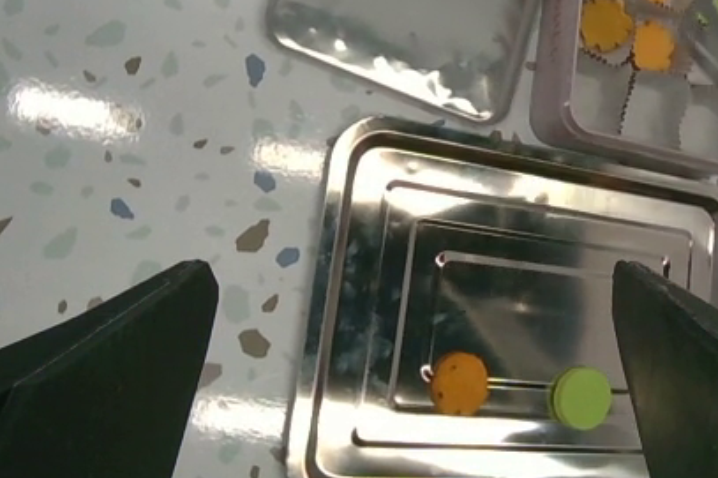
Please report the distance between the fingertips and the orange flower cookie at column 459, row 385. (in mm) 346 mm.
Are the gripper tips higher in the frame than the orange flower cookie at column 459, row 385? Yes.
